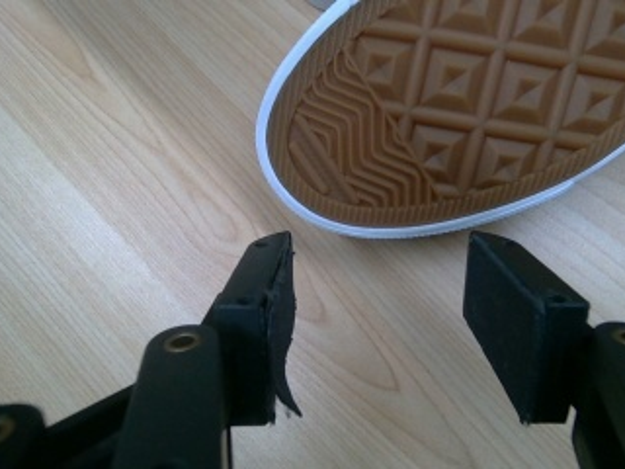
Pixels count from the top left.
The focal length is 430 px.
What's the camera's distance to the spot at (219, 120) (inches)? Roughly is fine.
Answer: 8 inches
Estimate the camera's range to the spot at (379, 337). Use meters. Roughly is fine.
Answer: 0.17 meters
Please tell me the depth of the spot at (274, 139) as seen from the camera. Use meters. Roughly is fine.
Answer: 0.15 meters
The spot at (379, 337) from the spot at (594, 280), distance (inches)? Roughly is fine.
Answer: 4 inches
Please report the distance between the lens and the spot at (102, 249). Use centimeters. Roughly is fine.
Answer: 19 centimeters
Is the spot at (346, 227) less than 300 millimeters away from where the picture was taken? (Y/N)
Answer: Y
